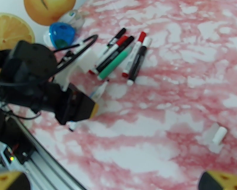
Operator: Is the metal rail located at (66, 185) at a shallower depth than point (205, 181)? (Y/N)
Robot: N
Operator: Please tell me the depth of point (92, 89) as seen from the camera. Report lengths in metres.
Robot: around 0.503 metres
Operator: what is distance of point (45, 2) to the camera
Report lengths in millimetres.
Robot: around 758 millimetres
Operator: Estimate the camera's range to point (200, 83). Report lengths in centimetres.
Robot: around 38.1 centimetres
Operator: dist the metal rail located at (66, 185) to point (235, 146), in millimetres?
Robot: around 347 millimetres
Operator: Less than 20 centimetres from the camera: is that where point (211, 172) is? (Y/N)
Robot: Y
